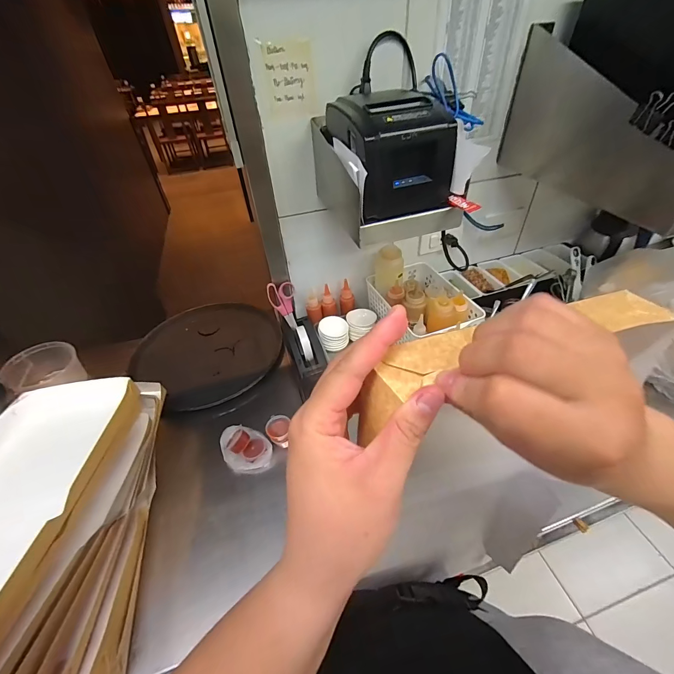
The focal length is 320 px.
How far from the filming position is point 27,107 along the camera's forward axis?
1.16 meters

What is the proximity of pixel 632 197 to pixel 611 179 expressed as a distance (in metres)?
0.05

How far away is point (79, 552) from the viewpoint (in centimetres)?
43.9

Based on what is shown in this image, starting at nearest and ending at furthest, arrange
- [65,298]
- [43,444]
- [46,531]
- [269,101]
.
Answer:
[46,531] < [269,101] < [43,444] < [65,298]

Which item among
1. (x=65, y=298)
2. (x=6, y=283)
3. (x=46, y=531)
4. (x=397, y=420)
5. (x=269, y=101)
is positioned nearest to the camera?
(x=397, y=420)

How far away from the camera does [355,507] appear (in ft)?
0.50

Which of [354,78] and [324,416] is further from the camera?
[354,78]

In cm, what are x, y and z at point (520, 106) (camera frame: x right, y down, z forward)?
(40.4, -50.8, 71.5)

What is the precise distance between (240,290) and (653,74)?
6.781 feet

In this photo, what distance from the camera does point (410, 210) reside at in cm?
50.6

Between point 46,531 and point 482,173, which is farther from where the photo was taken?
point 482,173

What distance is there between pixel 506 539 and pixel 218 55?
33.60 inches

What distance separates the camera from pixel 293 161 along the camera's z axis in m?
0.63

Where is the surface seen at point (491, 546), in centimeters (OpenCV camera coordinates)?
(23.8, 32.2, 50.0)

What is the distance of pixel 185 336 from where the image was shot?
91.9 cm

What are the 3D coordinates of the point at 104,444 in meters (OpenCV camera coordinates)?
(-0.364, 0.169, 0.509)

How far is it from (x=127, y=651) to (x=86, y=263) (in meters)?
1.32

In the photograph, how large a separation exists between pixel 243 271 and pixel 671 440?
2.24 m

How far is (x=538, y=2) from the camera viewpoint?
0.59 meters

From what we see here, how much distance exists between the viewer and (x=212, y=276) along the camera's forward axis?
86.88 inches

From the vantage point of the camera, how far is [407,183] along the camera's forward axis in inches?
18.79

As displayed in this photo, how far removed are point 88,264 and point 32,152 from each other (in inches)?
15.70

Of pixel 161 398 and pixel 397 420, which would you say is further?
pixel 161 398
